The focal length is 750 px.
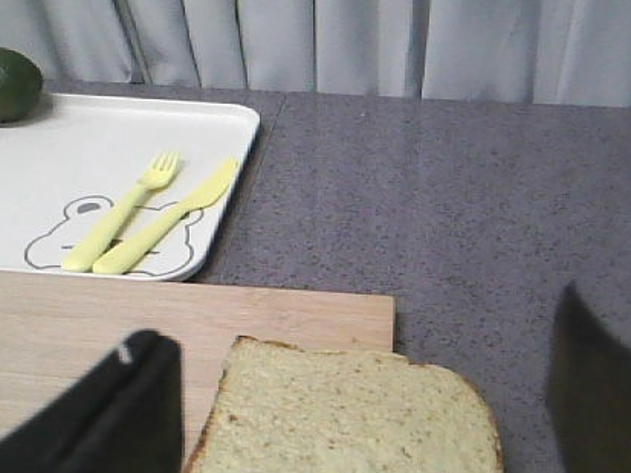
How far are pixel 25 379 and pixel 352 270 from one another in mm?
213

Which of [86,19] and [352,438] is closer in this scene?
[352,438]

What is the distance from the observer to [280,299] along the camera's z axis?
471mm

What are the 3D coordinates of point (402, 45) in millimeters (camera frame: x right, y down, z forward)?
(86, -188, 724)

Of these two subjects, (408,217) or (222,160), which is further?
(222,160)

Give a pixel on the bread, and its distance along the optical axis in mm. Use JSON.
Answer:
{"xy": [346, 447], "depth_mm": 359}

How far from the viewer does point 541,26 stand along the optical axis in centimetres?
70.4

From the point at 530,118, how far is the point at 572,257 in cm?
22.6

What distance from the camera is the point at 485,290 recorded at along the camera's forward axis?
0.504m

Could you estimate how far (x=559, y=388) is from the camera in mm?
109

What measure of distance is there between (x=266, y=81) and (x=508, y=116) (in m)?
0.247

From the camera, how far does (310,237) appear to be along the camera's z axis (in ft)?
1.818

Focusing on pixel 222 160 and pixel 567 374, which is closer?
pixel 567 374

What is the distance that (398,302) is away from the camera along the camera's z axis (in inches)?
19.44

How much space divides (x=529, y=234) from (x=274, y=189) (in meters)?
0.202

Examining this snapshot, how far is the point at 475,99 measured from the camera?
2.467 ft

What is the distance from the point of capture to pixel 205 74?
0.767 metres

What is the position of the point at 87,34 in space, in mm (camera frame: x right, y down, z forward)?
(-230, -205, 758)
